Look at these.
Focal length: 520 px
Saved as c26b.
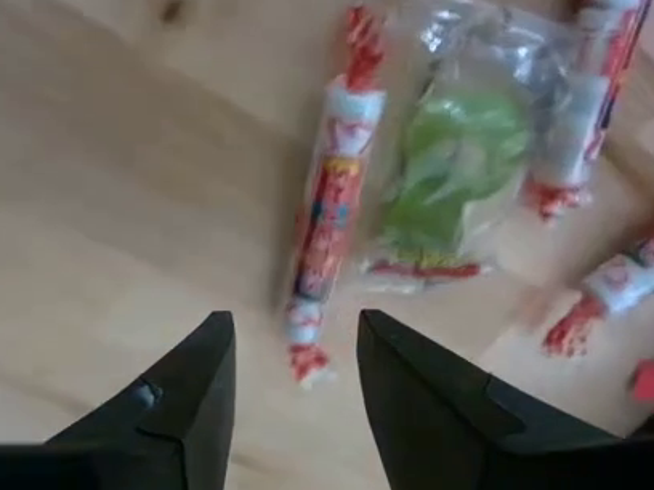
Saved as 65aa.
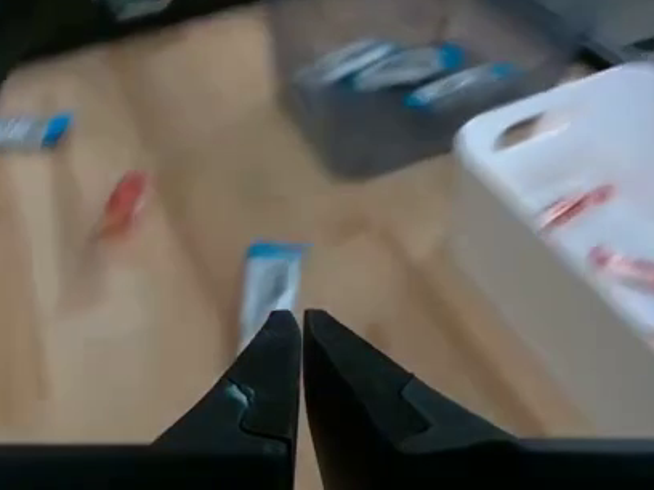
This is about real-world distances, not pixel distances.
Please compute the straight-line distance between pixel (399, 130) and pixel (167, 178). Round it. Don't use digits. Sixteen centimetres
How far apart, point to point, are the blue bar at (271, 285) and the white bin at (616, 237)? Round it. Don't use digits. Twenty-one centimetres
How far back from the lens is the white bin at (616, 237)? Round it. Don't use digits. Thirty-three centimetres
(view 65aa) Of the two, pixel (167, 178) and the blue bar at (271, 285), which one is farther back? Pixel (167, 178)
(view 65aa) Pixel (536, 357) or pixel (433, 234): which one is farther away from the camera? Pixel (433, 234)
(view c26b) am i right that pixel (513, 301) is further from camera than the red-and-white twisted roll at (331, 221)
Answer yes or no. Yes
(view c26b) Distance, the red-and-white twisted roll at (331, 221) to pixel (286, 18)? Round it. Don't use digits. Four centimetres
